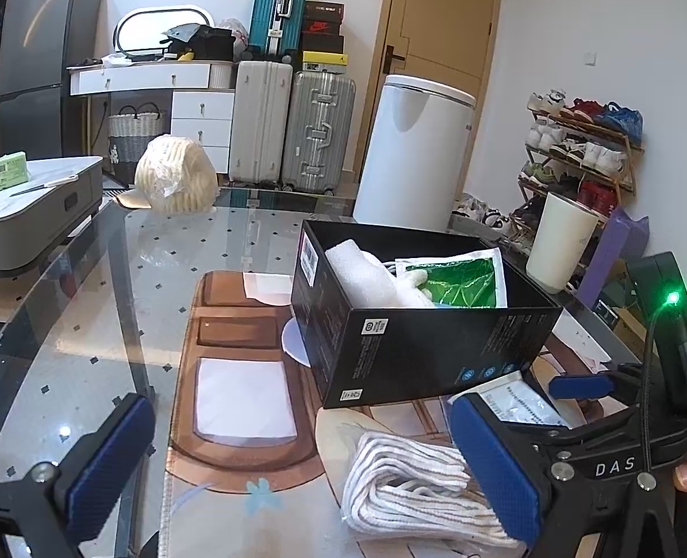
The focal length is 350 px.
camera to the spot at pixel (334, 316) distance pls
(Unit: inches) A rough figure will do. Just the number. 7
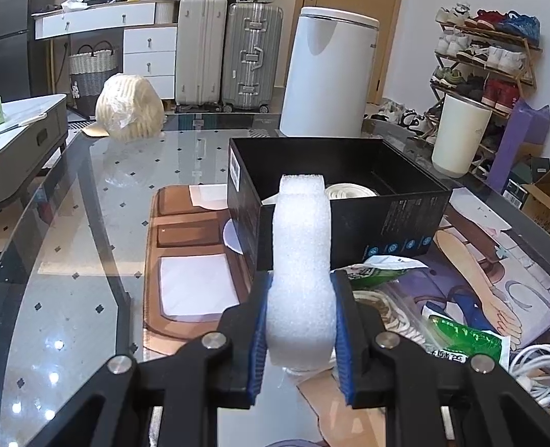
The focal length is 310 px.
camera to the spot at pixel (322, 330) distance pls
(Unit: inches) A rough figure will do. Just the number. 4
